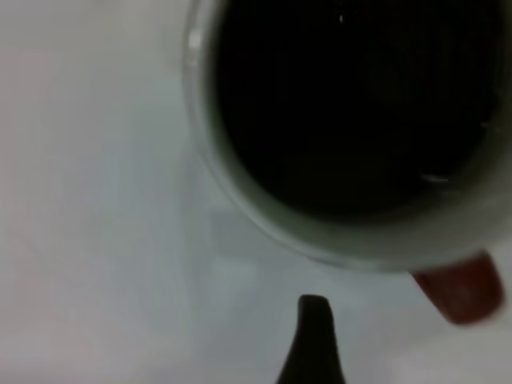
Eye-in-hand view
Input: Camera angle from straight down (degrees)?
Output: 16°
